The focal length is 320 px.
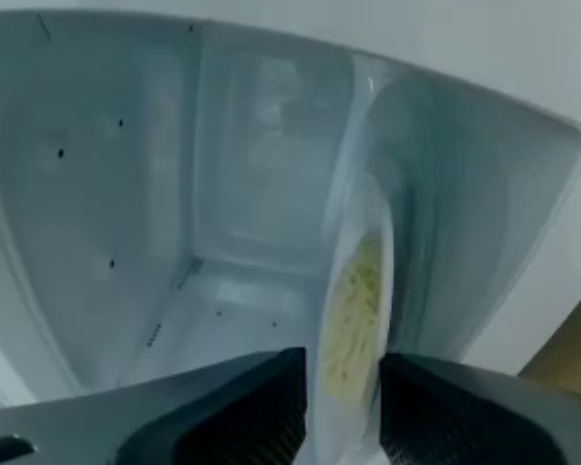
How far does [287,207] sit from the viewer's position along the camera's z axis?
1.256ft

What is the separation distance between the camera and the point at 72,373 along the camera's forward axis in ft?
0.60

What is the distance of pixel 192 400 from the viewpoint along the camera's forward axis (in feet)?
0.23

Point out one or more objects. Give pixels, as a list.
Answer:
- white plate [352,287]

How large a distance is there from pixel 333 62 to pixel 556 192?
0.907 feet

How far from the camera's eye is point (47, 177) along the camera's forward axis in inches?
6.38

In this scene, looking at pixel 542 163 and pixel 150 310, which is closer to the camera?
pixel 542 163

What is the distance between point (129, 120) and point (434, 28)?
254 mm

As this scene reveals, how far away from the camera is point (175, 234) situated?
0.36m

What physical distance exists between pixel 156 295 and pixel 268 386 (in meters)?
0.28

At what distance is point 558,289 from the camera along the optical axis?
0.07 meters

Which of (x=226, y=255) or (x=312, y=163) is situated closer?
(x=312, y=163)

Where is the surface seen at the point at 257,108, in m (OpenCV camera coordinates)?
(-0.036, -0.129, 0.317)

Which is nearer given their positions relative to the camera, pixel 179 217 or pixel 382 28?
pixel 382 28

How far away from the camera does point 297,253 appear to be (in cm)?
41.7

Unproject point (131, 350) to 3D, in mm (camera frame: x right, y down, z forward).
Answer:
(-148, 111, 283)

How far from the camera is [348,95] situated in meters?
0.30

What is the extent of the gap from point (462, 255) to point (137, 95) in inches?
10.10
